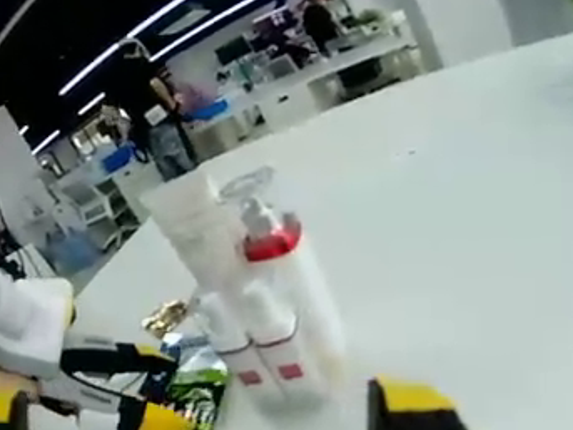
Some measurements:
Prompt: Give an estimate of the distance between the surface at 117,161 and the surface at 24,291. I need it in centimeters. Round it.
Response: About 324 centimeters apart.

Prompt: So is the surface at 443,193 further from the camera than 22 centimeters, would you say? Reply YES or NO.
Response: YES

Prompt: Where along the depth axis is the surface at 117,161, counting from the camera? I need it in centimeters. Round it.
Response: I'd estimate 305 centimeters.

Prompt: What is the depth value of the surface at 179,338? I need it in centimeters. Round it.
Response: Roughly 38 centimeters from the viewpoint.

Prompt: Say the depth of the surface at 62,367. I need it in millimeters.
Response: Roughly 240 millimeters.

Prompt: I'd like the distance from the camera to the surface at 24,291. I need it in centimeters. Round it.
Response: Depth: 19 centimeters.

